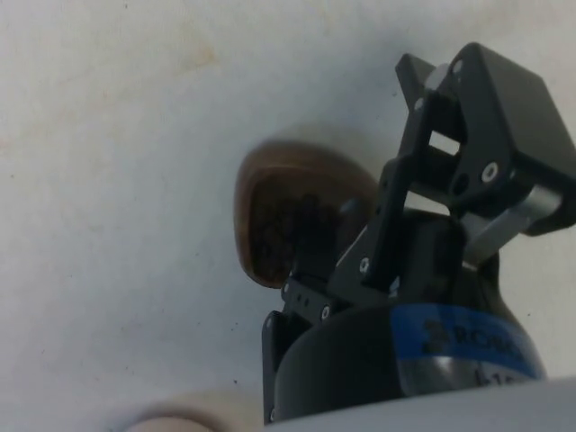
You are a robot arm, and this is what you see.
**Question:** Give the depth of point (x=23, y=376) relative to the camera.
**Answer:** 40.9 cm

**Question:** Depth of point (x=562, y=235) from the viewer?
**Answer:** 30.9 cm

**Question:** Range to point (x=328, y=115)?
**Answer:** 26.7 cm

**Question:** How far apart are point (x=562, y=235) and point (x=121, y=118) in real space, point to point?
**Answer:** 24.6 cm

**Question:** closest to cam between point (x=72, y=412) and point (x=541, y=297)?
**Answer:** point (x=541, y=297)

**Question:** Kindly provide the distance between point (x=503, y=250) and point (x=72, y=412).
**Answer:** 34.4 cm

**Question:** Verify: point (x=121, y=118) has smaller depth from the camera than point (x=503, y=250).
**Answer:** yes

